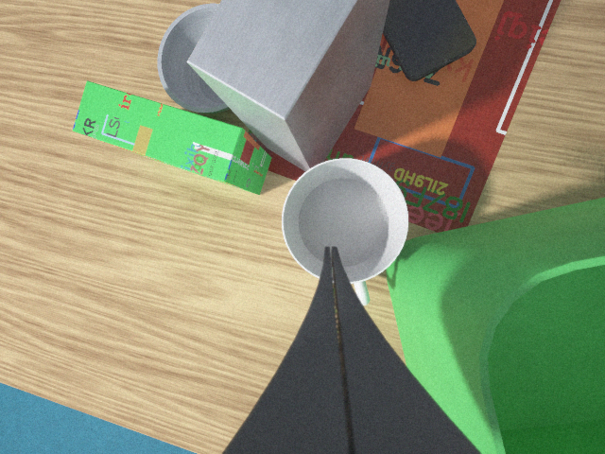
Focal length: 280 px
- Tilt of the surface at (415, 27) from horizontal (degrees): 0
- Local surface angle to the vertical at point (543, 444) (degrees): 0
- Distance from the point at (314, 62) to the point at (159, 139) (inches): 6
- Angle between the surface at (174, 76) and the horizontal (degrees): 63
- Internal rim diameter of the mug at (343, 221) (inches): 4
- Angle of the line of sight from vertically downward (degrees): 8
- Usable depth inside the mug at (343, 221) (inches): 3
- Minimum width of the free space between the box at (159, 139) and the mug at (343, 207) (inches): 2
